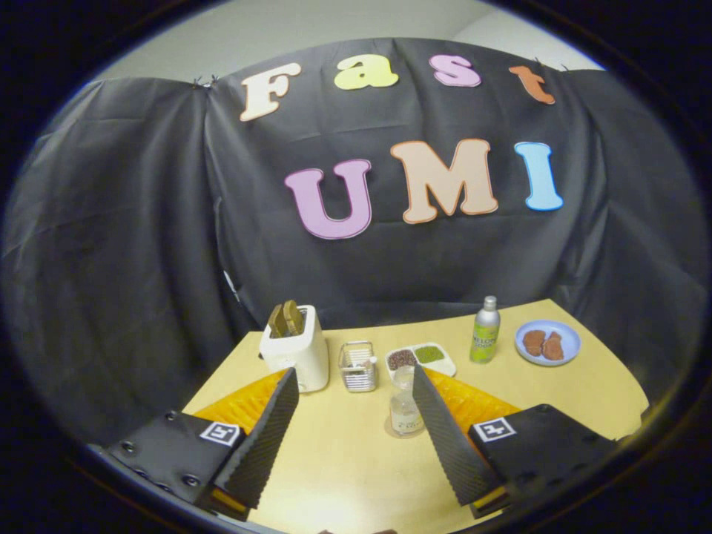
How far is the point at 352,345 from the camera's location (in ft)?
2.191

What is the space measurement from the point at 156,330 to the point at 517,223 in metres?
1.296

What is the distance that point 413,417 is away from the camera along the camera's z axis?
0.320 metres

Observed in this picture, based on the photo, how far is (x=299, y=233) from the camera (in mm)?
822

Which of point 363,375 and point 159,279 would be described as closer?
point 363,375

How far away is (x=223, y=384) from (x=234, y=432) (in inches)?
24.65

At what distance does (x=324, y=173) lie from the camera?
2.459 ft

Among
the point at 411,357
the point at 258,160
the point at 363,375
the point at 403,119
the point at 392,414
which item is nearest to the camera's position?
the point at 392,414

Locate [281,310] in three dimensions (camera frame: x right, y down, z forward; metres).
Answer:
(-0.177, 0.116, 0.548)

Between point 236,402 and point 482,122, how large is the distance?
37.89 inches

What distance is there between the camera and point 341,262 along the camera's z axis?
0.835 meters

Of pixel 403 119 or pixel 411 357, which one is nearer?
pixel 411 357

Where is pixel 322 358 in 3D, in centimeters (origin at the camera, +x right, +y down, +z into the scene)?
(-7.7, 23.9, 51.6)

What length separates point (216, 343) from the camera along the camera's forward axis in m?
0.776

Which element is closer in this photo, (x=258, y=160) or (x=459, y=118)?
(x=459, y=118)

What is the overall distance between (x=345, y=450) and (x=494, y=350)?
416 millimetres

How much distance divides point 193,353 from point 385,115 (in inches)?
46.37

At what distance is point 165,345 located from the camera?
59.0 cm

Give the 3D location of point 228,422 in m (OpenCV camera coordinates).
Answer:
(-0.054, 0.074, 0.071)

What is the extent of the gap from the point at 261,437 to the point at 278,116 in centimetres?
98.9

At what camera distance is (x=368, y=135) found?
27.01 inches

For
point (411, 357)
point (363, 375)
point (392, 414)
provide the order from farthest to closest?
point (411, 357), point (363, 375), point (392, 414)

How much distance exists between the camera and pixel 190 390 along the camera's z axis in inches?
24.61
